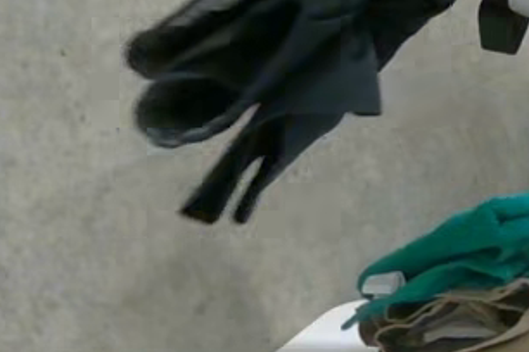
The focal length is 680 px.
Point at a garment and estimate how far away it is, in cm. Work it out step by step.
Position in the image: (500, 242)
Edges: (452, 218), (473, 289)
Span in pixels = sqrt((473 - 452)^2 + (289 - 218)^2) = 74 px
Actual span: about 6.7 cm
Distance from the camera = focal length * actual span / span in pixels = 680 * 6.7 / 74 = 61.6 cm
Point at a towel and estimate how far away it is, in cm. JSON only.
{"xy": [507, 325], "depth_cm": 58.1}
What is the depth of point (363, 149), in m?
1.14
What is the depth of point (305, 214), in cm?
100.4
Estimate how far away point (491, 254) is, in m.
0.60
